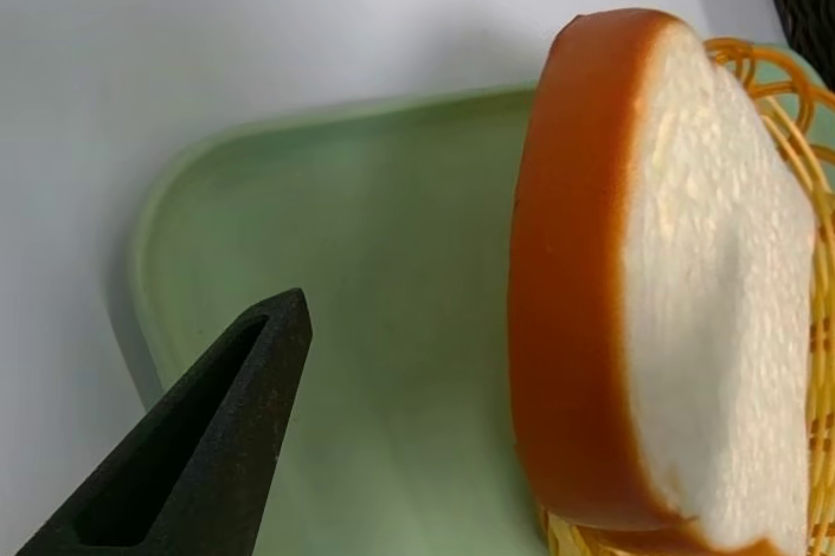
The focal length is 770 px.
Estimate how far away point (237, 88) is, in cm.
18.2
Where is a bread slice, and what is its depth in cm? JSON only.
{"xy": [661, 220], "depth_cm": 13.2}
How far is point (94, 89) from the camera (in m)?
0.164
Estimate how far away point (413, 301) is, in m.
0.199
